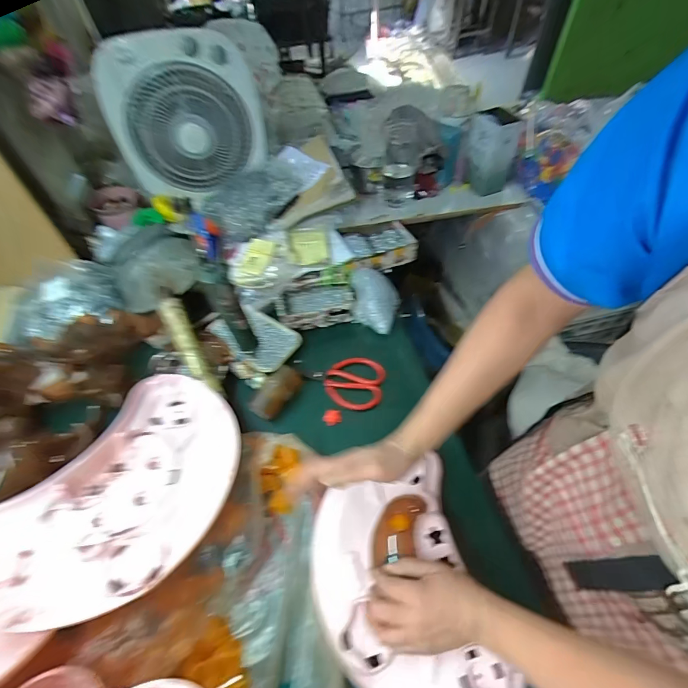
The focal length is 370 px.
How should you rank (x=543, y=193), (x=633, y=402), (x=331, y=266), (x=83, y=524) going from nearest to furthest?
1. (x=633, y=402)
2. (x=83, y=524)
3. (x=331, y=266)
4. (x=543, y=193)

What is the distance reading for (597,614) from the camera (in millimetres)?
480

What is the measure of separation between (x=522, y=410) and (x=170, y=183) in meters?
1.039

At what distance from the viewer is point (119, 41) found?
723 mm

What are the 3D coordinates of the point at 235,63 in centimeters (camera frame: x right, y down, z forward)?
(-24.4, -63.5, 83.8)

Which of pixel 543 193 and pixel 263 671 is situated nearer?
pixel 263 671

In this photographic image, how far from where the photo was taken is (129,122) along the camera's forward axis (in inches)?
32.49

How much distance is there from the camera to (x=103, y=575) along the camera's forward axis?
0.420 m

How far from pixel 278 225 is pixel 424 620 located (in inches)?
30.29

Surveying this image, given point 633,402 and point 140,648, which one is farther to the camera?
point 140,648

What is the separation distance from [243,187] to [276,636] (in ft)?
2.909

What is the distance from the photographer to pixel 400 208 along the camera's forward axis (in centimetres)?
94.9

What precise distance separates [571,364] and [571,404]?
480mm

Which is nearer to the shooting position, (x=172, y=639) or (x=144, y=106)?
(x=172, y=639)

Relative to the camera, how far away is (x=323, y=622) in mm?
465

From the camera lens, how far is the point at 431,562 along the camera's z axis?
1.453 ft

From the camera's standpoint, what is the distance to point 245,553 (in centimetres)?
50.7

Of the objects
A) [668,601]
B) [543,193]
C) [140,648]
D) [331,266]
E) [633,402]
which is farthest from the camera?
[543,193]

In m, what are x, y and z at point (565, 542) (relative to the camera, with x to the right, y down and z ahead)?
(0.287, 0.257, 0.480)

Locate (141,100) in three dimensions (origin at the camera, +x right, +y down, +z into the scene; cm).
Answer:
(-43.4, -52.1, 79.3)

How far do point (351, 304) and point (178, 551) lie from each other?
0.492m

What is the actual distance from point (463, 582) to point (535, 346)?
27.9 centimetres

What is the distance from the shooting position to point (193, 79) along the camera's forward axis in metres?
0.799
